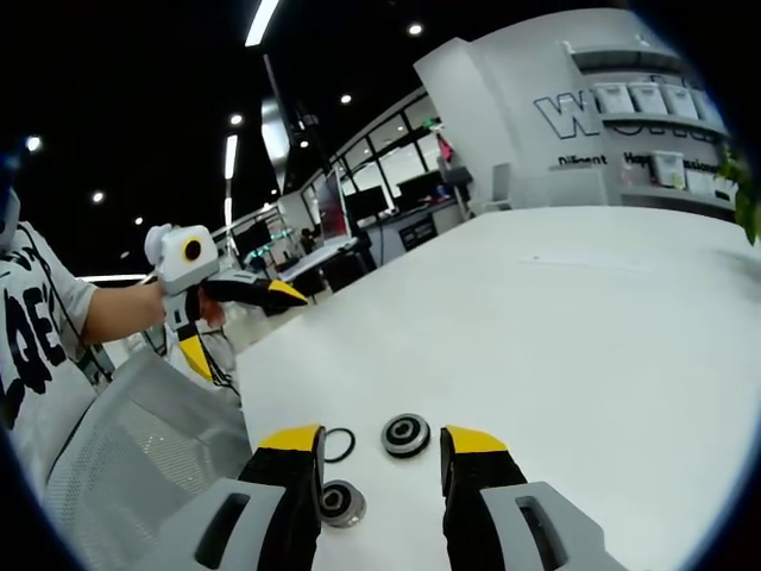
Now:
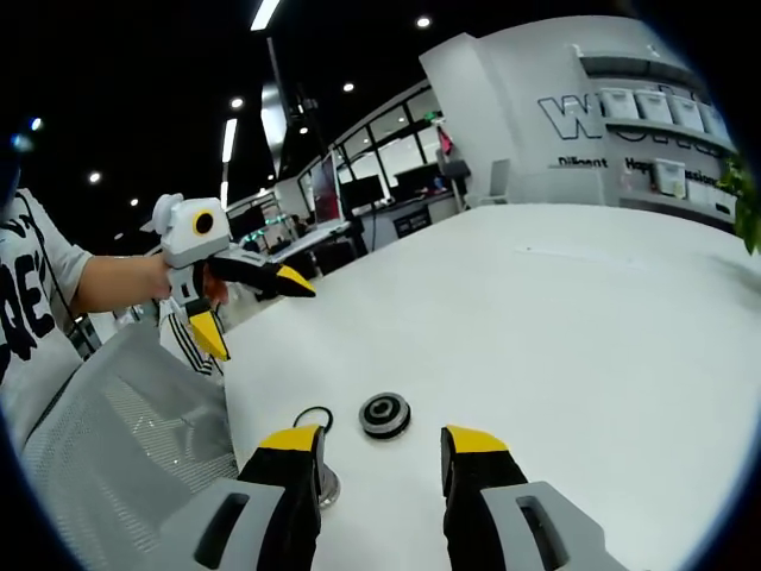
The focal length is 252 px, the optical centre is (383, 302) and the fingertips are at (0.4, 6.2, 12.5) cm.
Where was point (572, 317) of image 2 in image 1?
[580, 326]
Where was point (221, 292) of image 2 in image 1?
[218, 313]
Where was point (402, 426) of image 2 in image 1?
[423, 445]
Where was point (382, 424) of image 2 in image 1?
[403, 444]
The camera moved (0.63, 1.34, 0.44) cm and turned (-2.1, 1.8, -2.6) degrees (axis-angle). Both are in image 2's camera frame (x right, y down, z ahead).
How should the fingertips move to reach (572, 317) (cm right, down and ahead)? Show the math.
In image 1: (580, 326)
Lens distortion: too large to triangulate
Depth by eye: about 23.5 cm
Right of the camera: about 22.3 cm
Down from the camera: about 1.7 cm
Offset = (right, down, depth) - fingertips = (22.3, 1.7, 23.5) - (0.4, 6.2, 12.5) = (21.9, -4.5, 11.0) cm
Between the fingers? no
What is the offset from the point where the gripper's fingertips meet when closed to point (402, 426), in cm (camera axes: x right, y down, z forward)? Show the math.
In image 1: (423, 445)
Lens distortion: too large to triangulate
Depth by eye: about 18.0 cm
Right of the camera: about 1.5 cm
Down from the camera: about 9.7 cm
Offset = (right, down, depth) - fingertips = (1.5, 9.7, 18.0) - (0.4, 6.2, 12.5) = (1.1, 3.5, 5.5) cm
Between the fingers? no
